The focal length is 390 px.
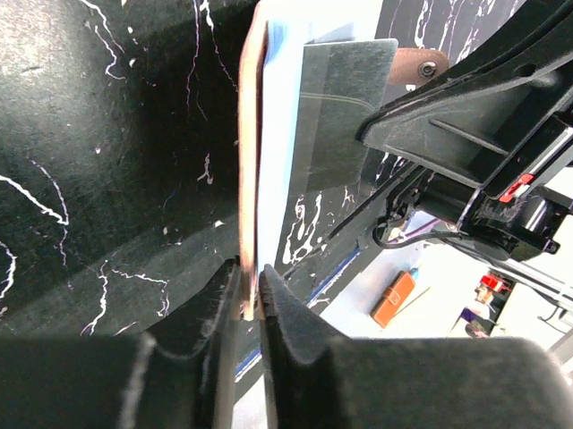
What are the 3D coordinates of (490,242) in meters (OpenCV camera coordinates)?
(0.221, 0.031, 0.441)

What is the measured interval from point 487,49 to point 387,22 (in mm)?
58

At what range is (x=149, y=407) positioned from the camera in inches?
1.57

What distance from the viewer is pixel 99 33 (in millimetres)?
103

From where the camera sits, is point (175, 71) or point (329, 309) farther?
point (329, 309)

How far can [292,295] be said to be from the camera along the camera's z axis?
4.11 inches

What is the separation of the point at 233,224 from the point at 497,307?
3.542m

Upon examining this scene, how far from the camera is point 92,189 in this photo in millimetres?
124

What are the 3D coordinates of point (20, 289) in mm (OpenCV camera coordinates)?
(-87, 24, 118)

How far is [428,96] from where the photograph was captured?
208 mm

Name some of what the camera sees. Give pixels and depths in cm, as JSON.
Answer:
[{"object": "tan cover", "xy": [246, 161], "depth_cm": 11.0}]

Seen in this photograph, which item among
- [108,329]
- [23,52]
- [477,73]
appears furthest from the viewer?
[477,73]

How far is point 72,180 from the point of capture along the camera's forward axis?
0.117 meters

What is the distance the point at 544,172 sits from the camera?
0.719ft

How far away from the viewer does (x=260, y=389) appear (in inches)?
15.13

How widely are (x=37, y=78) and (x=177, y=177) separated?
0.215ft

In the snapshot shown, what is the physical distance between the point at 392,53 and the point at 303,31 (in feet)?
0.147

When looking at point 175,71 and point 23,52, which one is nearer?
point 23,52
